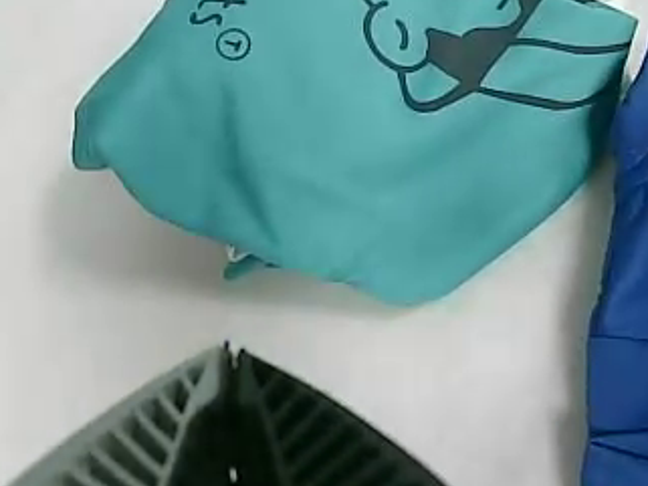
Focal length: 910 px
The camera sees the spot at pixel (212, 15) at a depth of 12.3 in.
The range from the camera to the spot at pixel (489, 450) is 11.6 in.
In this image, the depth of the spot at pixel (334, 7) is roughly 12.3 in.
